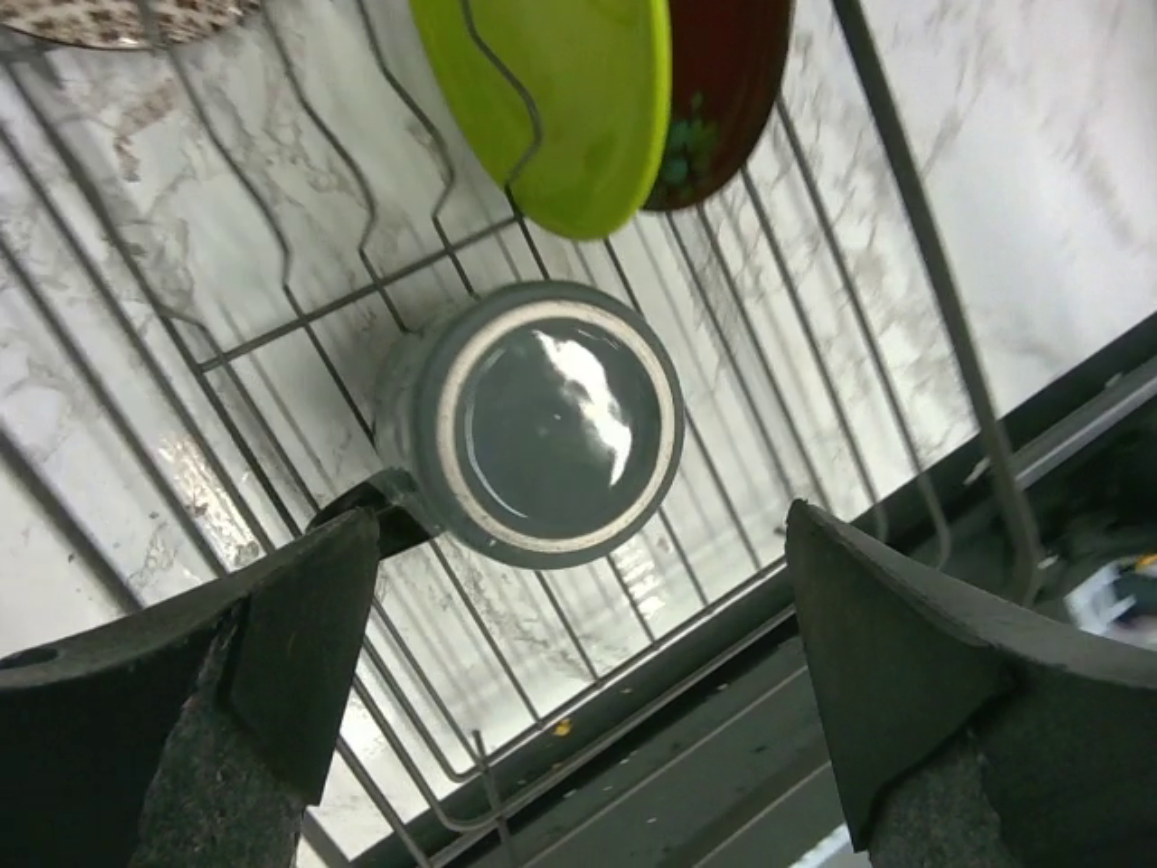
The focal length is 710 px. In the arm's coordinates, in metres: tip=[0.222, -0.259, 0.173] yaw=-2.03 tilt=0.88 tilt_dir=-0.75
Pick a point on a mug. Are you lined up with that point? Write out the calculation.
Mug: at (528, 415)
Where the gripper would land, going straight down: (522, 495)
Offset right in the picture ≈ 0.002 m
Offset up in the picture ≈ 0.023 m
Picture right, in the arm's axes = (cos(yaw), sin(yaw)) = (cos(-2.03), sin(-2.03)) = (-0.443, -0.896)
Picture up, in the arm's axes = (-sin(yaw), cos(yaw)) = (0.896, -0.443)
Move = offset right × picture right + offset up × picture up = 0.002 × (-0.443, -0.896) + 0.023 × (0.896, -0.443) = (0.020, -0.012) m
New position = tip + move = (0.222, -0.259) + (0.020, -0.012) = (0.242, -0.271) m
Distance to move = √(0.020² + (-0.012)²) = 0.023 m
Lined up (within 0.02 m)? 0.023 ≥ 0.02, so no
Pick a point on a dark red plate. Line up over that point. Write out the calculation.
Dark red plate: at (729, 44)
Where the gripper would land, going straight down: (522, 495)
Offset right in the picture ≈ 0.054 m
Offset up in the picture ≈ 0.123 m
Picture right, in the arm's axes = (cos(yaw), sin(yaw)) = (cos(-2.03), sin(-2.03)) = (-0.443, -0.896)
Picture up, in the arm's axes = (-sin(yaw), cos(yaw)) = (0.896, -0.443)
Move = offset right × picture right + offset up × picture up = 0.054 × (-0.443, -0.896) + 0.123 × (0.896, -0.443) = (0.086, -0.103) m
New position = tip + move = (0.222, -0.259) + (0.086, -0.103) = (0.308, -0.362) m
Distance to move = √(0.086² + (-0.103)²) = 0.134 m
Lined up before moving (within 0.02 m)? 0.134 ≥ 0.02, so no
